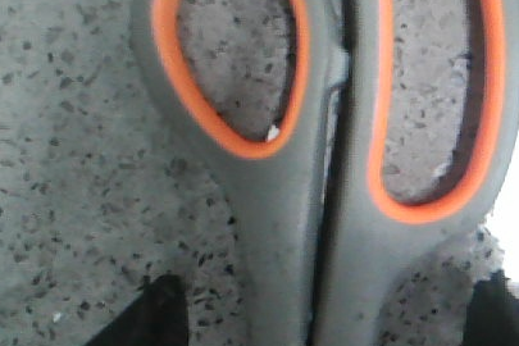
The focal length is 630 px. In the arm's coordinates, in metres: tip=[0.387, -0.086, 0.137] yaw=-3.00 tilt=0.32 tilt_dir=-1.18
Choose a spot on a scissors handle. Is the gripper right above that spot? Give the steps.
Scissors handle: at (377, 233)
Going straight down, the gripper lands at: (329, 307)
Gap right in the picture ≈ 0.008 m
Gap up in the picture ≈ 0.016 m
Picture right, in the arm's axes = (cos(yaw), sin(yaw)) = (cos(-3.00), sin(-3.00)) = (-0.990, -0.141)
Picture up, in the arm's axes = (-sin(yaw), cos(yaw)) = (0.141, -0.990)
Move = gap right × picture right + gap up × picture up = 0.008 × (-0.990, -0.141) + 0.016 × (0.141, -0.990) = (-0.006, -0.017) m
Target = tip + move = (0.387, -0.086) + (-0.006, -0.017) = (0.381, -0.103) m
Distance to move = √((-0.006)² + (-0.017)²) = 0.018 m
Lined up (within 0.02 m)? 0.018 < 0.02, so yes
